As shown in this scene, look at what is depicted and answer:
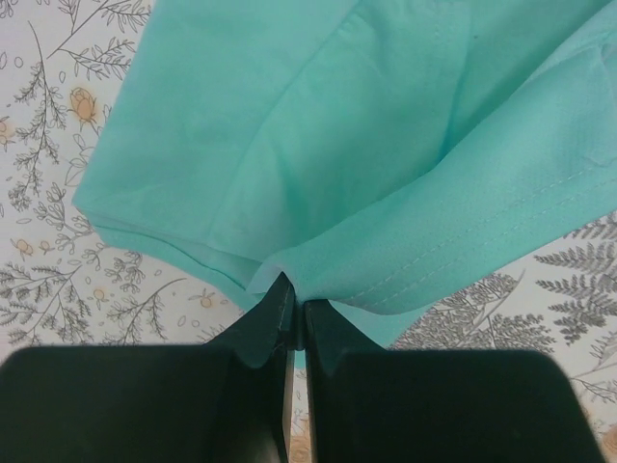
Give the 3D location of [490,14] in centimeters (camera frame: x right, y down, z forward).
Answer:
(9.6, -11.2, 19.0)

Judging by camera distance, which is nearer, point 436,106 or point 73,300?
point 436,106

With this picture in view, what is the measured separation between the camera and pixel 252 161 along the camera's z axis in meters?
0.240

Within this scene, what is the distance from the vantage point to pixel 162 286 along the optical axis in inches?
11.21

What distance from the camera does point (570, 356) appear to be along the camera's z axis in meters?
0.254

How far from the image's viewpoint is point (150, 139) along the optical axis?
24.5 cm

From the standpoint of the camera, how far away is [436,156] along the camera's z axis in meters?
0.214

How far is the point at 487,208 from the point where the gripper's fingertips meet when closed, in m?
0.088

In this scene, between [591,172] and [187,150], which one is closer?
[591,172]

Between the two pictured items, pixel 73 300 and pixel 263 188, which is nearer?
pixel 263 188

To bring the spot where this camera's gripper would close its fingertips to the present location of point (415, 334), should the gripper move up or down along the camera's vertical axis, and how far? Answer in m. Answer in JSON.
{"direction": "down", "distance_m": 0.052}

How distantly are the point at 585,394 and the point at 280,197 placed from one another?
25.4 cm

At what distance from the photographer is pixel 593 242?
22.6 centimetres

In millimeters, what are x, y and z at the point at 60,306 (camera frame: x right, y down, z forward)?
(-197, 58, 307)

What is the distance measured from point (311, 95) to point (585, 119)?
136 mm

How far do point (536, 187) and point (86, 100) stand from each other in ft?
0.866

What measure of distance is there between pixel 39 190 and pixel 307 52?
21.4cm

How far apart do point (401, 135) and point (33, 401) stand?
21.5 cm

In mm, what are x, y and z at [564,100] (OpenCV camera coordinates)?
(120, -61, 170)

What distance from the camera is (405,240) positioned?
0.501 feet

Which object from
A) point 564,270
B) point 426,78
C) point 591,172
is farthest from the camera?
point 564,270

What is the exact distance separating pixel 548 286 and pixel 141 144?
0.279m

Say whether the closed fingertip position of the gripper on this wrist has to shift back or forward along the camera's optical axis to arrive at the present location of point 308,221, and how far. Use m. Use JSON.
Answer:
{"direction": "forward", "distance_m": 0.096}

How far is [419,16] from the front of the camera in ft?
0.642

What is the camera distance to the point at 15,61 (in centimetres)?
24.0

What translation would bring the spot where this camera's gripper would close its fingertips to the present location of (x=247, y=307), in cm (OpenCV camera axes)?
(-3.8, 3.5, 12.8)

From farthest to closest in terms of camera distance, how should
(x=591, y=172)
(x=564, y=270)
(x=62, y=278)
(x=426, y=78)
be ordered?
(x=62, y=278), (x=564, y=270), (x=426, y=78), (x=591, y=172)
